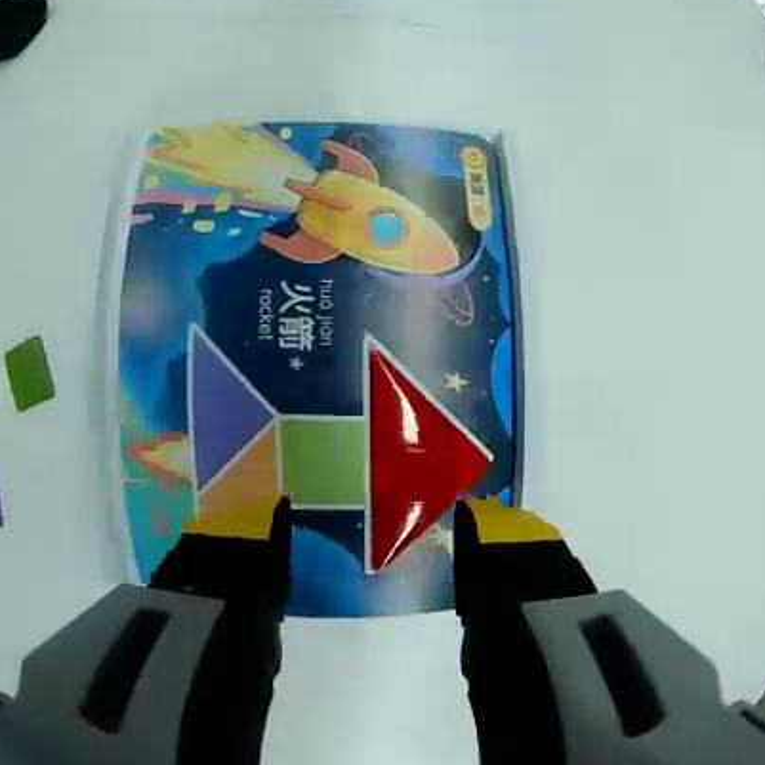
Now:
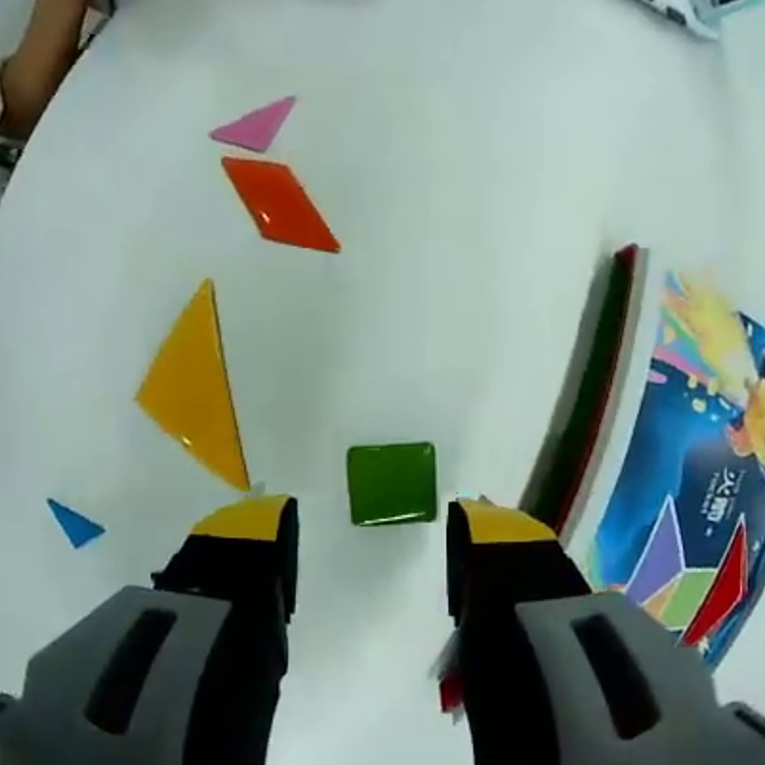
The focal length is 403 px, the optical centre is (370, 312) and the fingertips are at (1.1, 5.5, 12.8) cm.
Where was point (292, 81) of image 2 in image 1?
out of view
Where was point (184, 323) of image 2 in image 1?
out of view
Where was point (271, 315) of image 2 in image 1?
out of view
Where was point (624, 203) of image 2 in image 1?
[154, 103]
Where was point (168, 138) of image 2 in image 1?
out of view
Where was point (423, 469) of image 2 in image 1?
[38, 355]
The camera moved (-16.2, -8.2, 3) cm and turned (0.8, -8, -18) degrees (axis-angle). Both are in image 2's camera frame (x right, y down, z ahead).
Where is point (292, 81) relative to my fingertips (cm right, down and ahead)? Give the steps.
Match in image 1: out of view, so can't triangulate
Estimated depth ≈ 15.9 cm
Right of the camera ≈ -3.5 cm
Down from the camera ≈ -10.5 cm
Offset = (right, down, depth) - fingertips = (-3.5, -10.5, 15.9) - (1.1, 5.5, 12.8) = (-4.6, -16.0, 3.1) cm
Would closing now pinch that exact spot? no
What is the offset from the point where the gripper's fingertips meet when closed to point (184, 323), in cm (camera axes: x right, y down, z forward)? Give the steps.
Match in image 1: out of view, so can't triangulate
Estimated depth ≈ 14.7 cm
Right of the camera ≈ -7.3 cm
Down from the camera ≈ 0.4 cm
Offset = (right, down, depth) - fingertips = (-7.3, 0.4, 14.7) - (1.1, 5.5, 12.8) = (-8.4, -5.1, 1.9) cm
Would closing now pinch that exact spot? no
